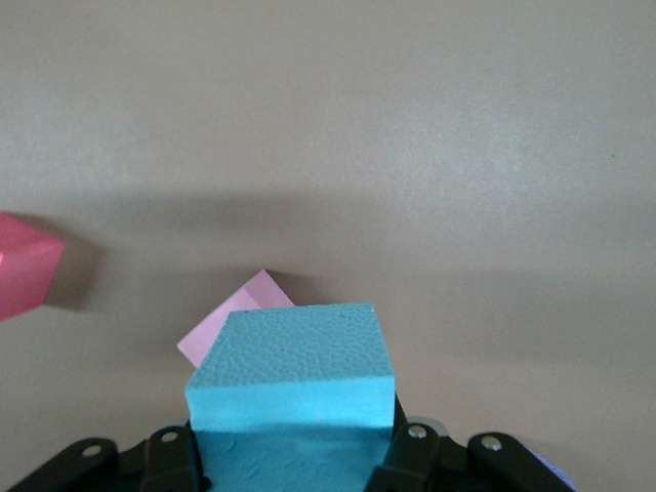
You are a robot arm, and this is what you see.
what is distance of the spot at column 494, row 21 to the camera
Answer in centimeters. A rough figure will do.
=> In camera coordinates, the spot at column 494, row 21 has a depth of 28 cm.
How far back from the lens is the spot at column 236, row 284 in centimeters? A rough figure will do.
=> The camera sees the spot at column 236, row 284 at a depth of 32 cm.
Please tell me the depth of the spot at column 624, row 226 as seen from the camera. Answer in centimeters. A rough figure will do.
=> From where the picture was taken, the spot at column 624, row 226 is about 30 cm away.
